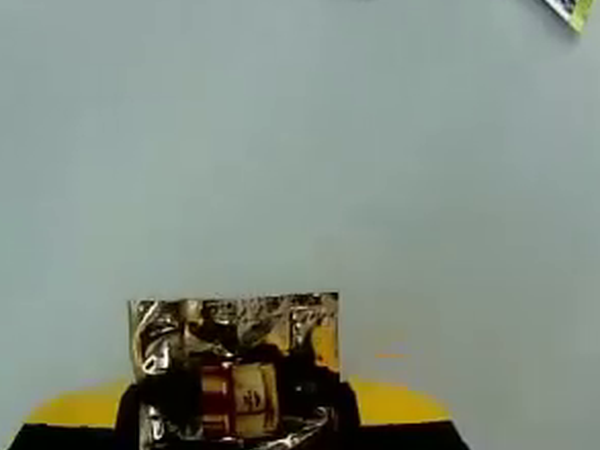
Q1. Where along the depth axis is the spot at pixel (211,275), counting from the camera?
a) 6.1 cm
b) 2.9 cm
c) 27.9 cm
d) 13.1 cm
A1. d)

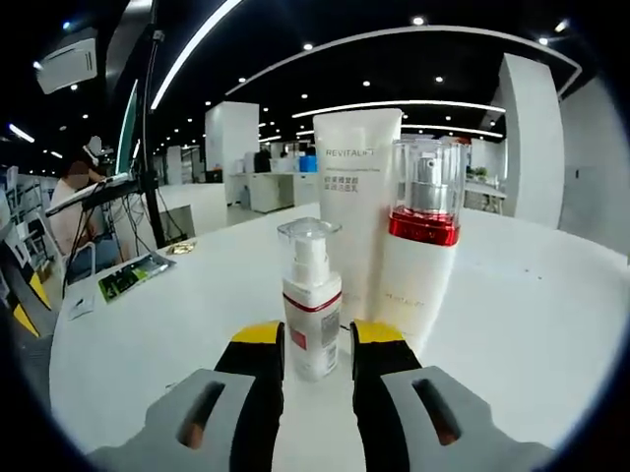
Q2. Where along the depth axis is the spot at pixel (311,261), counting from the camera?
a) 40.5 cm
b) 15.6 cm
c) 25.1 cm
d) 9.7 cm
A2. d)

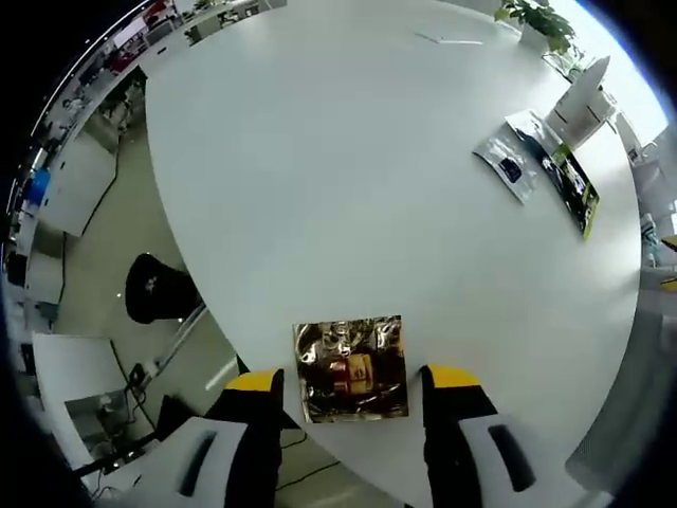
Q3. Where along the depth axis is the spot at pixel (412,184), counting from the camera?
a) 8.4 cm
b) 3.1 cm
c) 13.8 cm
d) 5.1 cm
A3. c)

